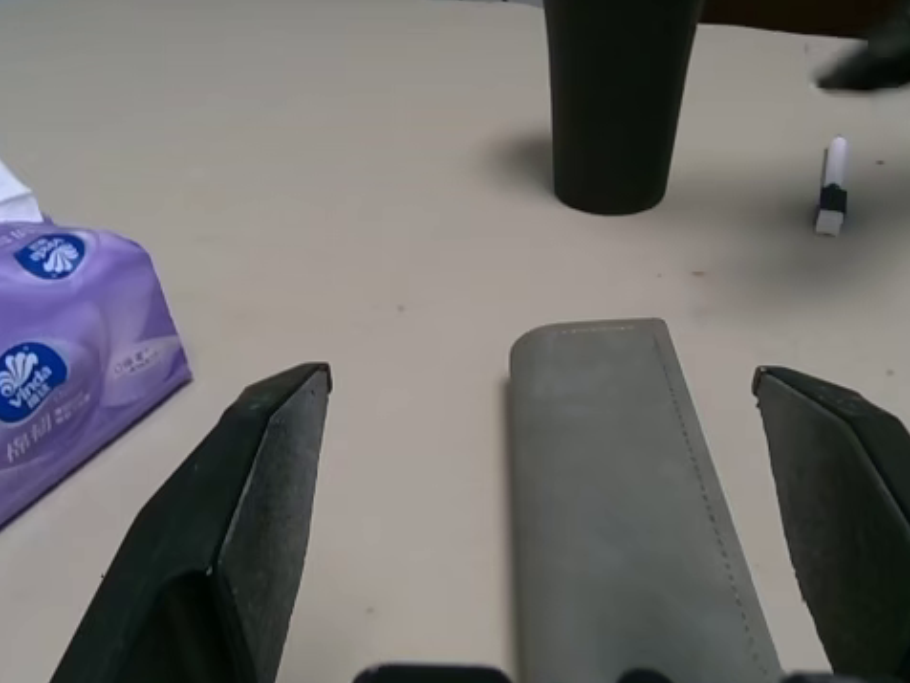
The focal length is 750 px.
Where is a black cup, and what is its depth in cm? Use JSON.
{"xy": [620, 6], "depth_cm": 31.7}
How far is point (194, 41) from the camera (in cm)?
70.9
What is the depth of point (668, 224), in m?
0.372
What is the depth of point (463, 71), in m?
0.587
